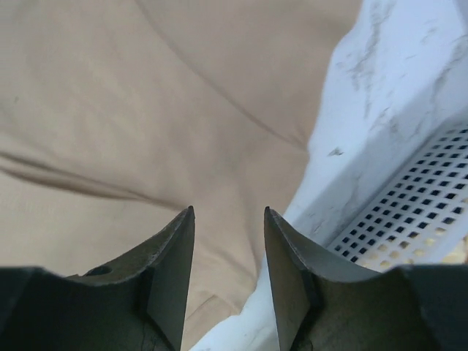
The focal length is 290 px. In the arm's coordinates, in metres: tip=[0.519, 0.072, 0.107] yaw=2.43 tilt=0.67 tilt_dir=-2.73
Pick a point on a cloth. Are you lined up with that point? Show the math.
Cloth: at (147, 109)
Spot straight below the gripper: (193, 173)
Offset right in the image ~ -0.032 m
Offset up in the image ~ 0.052 m
Image right, in the arm's axes = (cos(yaw), sin(yaw)) = (cos(2.43), sin(2.43)) = (-0.757, 0.653)
Image up, in the arm's axes = (-sin(yaw), cos(yaw)) = (-0.653, -0.757)
Move = offset right * image right + offset up * image up = -0.032 * (-0.757, 0.653) + 0.052 * (-0.653, -0.757) = (-0.010, -0.060) m
Goal = tip + move = (0.519, 0.072) + (-0.010, -0.060) = (0.509, 0.012) m
Distance to move = sqrt((-0.010)**2 + (-0.060)**2) = 0.061 m
Lined up (within 0.02 m)? 0.061 >= 0.02, so no
